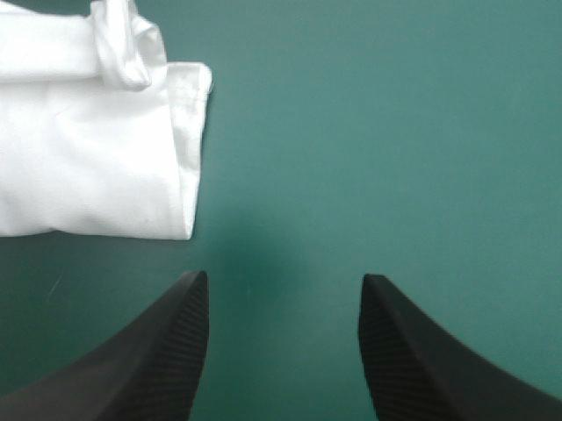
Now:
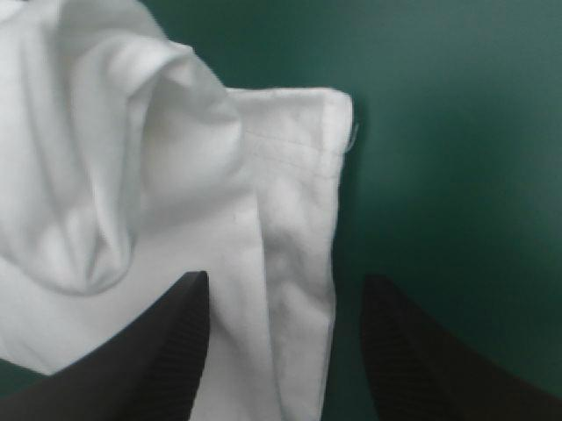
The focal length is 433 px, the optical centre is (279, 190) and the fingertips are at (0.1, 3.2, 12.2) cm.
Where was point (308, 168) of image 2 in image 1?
[191, 98]
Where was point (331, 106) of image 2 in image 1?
[202, 70]
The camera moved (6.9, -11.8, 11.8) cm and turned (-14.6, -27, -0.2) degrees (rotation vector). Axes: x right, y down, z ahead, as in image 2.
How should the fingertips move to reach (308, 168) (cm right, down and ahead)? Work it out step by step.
Same point in image 1: (191, 98)
Lens distortion: small
With the camera's turn undone = (191, 98) rotated by (14.6, 27, 0.2) degrees = (403, -32)
Parallax in y = -32 - 168 = -200 px
Pixels from centre = -32 - 190 = -222 px
Depth = (focal length * move down - pixels from centre * move ahead) / parallax = (433 * (-11.8) - (-222) * 11.8) / (-200) = (-5109.4 - (-2619.6)) / (-200) = -2489.8 / (-200) = 12.4 cm
Right of the camera = (x - centre x) * depth / focal length = (308 - 279) * 12.4 / 433 = 0.8 cm
Down from the camera = (y - centre y) * depth / focal length = (168 - 190) * 12.4 / 433 = -0.6 cm
From the fingertips = (right, down, depth) - fingertips = (0.8, -0.6, 12.4) - (0.1, 3.2, 12.2) = (0.7, -3.8, 0.2) cm
Between the fingers? no
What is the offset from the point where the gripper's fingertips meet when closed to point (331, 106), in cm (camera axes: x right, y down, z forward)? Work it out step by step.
Same point in image 1: (202, 70)
Lens distortion: small
With the camera's turn undone = (202, 70) rotated by (14.6, 27, 0.2) degrees = (416, -69)
Parallax in y = -69 - 106 = -175 px
Pixels from centre = -69 - 190 = -259 px
Depth = (focal length * move down - pixels from centre * move ahead) / parallax = (433 * (-11.8) - (-259) * 11.8) / (-175) = (-5109.4 - (-3056.2)) / (-175) = -2053.2 / (-175) = 11.7 cm
Right of the camera = (x - centre x) * depth / focal length = (331 - 279) * 11.7 / 433 = 1.4 cm
Down from the camera = (y - centre y) * depth / focal length = (106 - 190) * 11.7 / 433 = -2.3 cm
From the fingertips = (right, down, depth) - fingertips = (1.4, -2.3, 11.7) - (0.1, 3.2, 12.2) = (1.3, -5.5, -0.5) cm
Between the fingers? no
